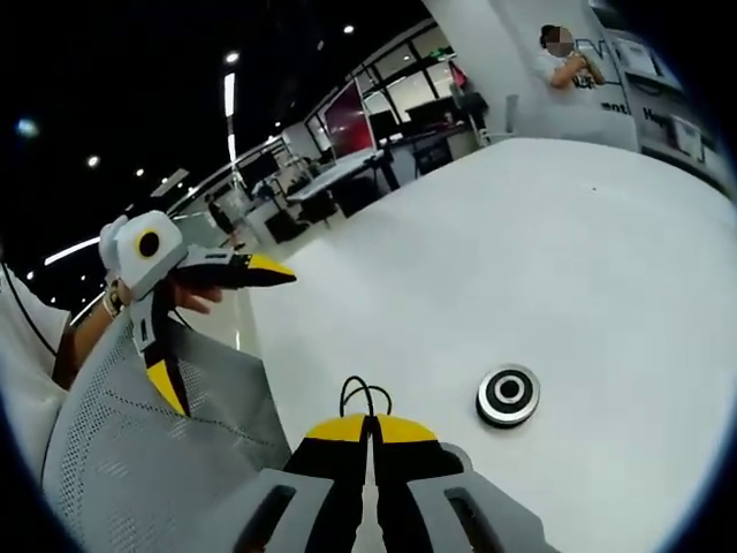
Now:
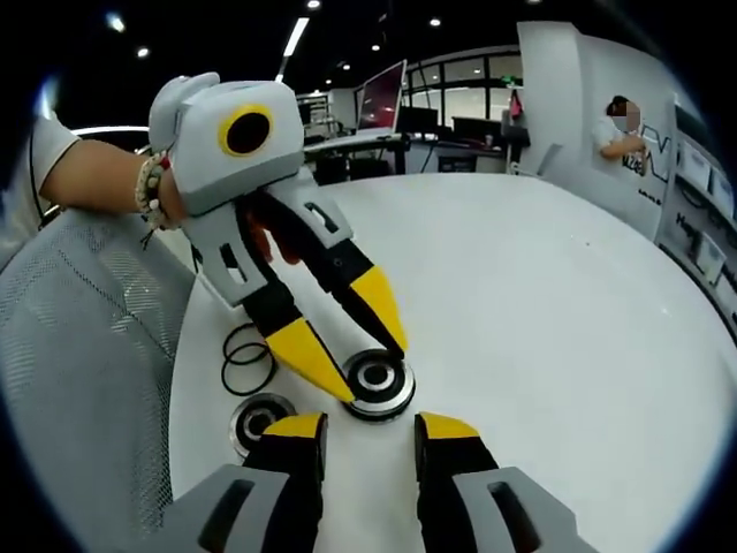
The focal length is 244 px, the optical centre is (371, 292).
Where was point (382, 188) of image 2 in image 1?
[388, 208]
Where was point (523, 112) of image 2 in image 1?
[467, 77]
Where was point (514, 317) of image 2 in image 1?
[573, 288]
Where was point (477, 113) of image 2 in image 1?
[426, 97]
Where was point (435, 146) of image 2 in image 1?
[406, 145]
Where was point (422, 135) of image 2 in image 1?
[387, 139]
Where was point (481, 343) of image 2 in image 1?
[561, 323]
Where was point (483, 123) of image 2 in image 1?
[436, 104]
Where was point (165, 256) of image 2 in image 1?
[217, 350]
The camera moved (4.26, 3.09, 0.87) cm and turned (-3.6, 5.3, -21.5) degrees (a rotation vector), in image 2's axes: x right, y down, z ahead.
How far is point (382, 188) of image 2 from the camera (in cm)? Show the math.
Match in image 1: (388, 208)
Lens distortion: too large to triangulate
Depth ≈ 48.3 cm
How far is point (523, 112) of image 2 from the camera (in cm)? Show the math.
Match in image 1: (467, 77)
Lens distortion: too large to triangulate
Depth ≈ 132.5 cm
